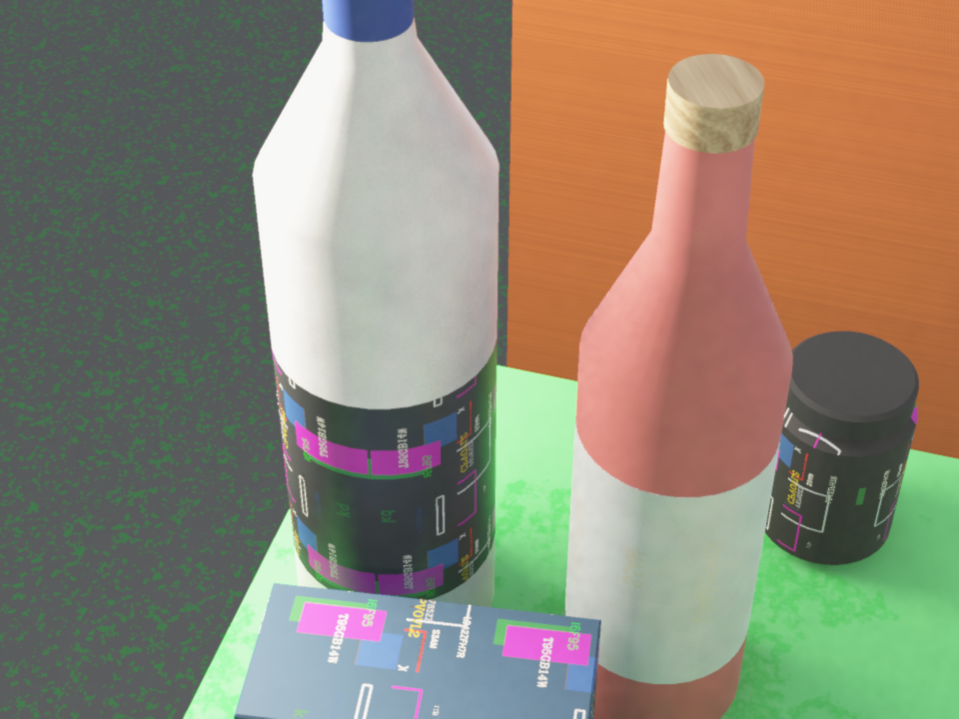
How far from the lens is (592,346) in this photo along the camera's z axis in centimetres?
60.8

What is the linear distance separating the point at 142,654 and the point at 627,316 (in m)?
1.297

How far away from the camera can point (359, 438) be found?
0.652 meters

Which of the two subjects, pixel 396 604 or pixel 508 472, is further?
pixel 508 472

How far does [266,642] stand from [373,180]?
19.0 centimetres

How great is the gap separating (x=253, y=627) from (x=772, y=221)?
20.94 inches

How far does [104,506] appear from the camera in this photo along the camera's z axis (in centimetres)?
193.2

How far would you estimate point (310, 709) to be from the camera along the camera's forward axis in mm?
635

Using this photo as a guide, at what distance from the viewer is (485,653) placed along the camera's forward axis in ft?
2.144

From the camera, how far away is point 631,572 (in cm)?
64.9

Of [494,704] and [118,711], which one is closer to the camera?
[494,704]

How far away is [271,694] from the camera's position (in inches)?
25.18

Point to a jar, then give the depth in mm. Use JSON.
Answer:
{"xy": [842, 447], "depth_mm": 732}

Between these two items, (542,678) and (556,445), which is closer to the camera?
(542,678)

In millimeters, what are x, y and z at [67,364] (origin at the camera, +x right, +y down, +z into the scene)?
(-501, 7, 2102)

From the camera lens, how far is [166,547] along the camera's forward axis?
188.9 centimetres

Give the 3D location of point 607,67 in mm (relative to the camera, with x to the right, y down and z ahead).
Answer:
(82, -187, 1107)

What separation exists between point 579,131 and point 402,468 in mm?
530
